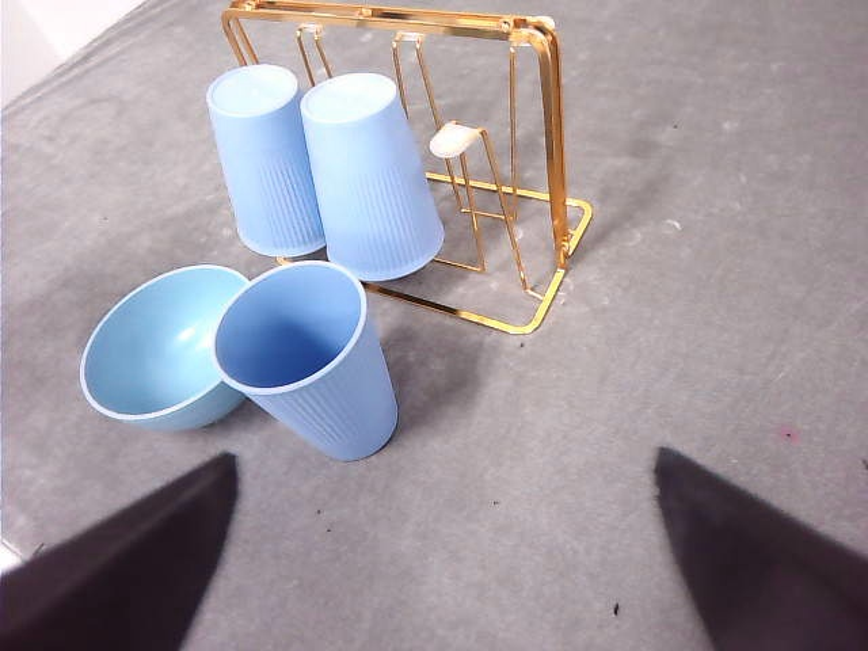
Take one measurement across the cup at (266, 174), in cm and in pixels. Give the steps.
True size ≈ 12.4 cm
Endpoints: (248, 67), (280, 255)
Apparent size = √((280 - 248)² + (255 - 67)²) = 191 px
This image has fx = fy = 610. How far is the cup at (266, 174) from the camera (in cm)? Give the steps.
Depth = focal length · true size / apparent size = 610 · 12.4 / 191 = 39.6 cm
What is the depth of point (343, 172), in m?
0.354
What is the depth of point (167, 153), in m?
0.635
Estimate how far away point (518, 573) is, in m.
0.316
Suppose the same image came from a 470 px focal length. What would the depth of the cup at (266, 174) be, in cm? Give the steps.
Depth = focal length · true size / apparent size = 470 · 12.4 / 191 = 30.5 cm
